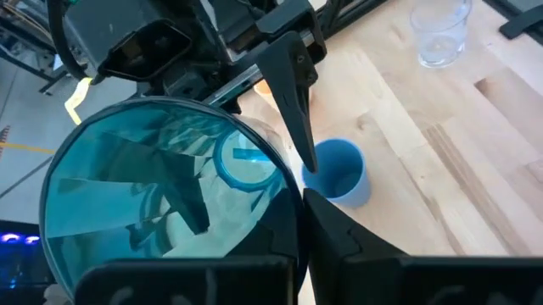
Which is farther out, point (x=367, y=199) or point (x=36, y=143)?
A) point (x=367, y=199)
B) point (x=36, y=143)
-> B) point (x=36, y=143)
Need depth of point (x=19, y=102) from the camera.
A) 4.378 m
B) 1.476 m
C) 7.540 m
D) 2.542 m
-> A) 4.378 m
Is point (x=483, y=145) nearer the camera than point (x=153, y=81), or is it the reverse?
A) point (x=483, y=145)
B) point (x=153, y=81)
-> B) point (x=153, y=81)
